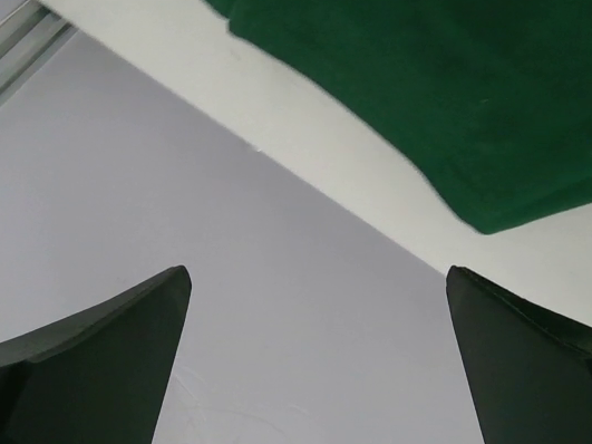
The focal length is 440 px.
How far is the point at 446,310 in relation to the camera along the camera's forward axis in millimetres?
427

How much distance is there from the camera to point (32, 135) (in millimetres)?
372

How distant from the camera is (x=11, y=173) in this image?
0.363 meters

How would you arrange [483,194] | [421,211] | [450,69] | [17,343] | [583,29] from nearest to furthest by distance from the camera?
[17,343], [583,29], [450,69], [483,194], [421,211]

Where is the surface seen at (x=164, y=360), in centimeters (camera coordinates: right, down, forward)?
(-3.9, 4.1, 12.6)

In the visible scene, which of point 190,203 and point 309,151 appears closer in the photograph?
point 309,151

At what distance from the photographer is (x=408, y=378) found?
41.2 cm

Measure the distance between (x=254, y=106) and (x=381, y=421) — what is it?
1.017 ft

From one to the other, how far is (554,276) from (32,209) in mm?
401

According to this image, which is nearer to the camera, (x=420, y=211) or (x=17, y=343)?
(x=17, y=343)

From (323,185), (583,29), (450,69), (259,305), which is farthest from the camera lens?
(259,305)

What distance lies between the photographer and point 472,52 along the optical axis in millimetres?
147

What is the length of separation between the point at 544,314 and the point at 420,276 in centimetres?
32.7

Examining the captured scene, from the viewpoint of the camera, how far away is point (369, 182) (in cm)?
29.1

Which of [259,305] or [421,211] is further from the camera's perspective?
[259,305]

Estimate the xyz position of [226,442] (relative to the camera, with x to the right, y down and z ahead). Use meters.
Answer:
(-0.060, 0.189, 0.363)

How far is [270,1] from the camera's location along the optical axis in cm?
17.8

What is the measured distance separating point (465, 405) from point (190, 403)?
273mm

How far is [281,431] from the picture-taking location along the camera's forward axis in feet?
1.230

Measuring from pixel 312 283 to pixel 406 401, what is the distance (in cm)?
14.9

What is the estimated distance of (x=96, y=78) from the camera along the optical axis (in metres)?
0.376

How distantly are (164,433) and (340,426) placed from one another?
155mm

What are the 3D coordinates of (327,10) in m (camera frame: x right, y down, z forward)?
(0.012, -0.084, 0.168)
